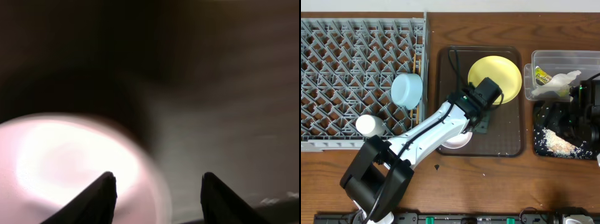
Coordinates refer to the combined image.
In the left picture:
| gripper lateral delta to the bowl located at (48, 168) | Left by 8 centimeters |
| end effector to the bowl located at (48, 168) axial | 4 centimeters |
